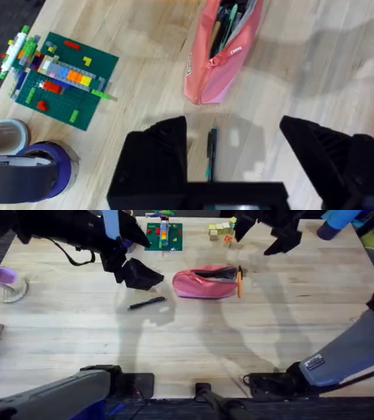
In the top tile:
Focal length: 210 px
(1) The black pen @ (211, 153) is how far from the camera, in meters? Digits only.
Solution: 0.395
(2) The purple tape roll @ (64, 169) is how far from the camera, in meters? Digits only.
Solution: 0.364
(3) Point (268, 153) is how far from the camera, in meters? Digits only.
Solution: 0.397
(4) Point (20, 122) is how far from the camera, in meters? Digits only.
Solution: 0.411
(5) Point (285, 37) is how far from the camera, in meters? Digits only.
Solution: 0.425
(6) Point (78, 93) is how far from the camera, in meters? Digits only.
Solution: 0.424
